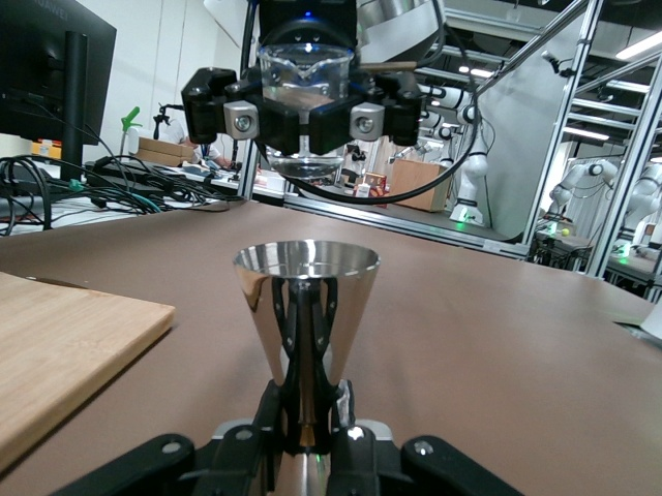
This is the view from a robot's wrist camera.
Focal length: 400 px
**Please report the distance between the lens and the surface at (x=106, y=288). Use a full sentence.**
The camera is separated from the surface at (x=106, y=288) by 0.409 metres.

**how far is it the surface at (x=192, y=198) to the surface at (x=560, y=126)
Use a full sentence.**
From the surface at (x=192, y=198) to the surface at (x=560, y=126) it is 1.622 metres.

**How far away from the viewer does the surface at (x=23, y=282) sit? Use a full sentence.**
Seen from the camera, the surface at (x=23, y=282) lies at a depth of 0.346 metres.

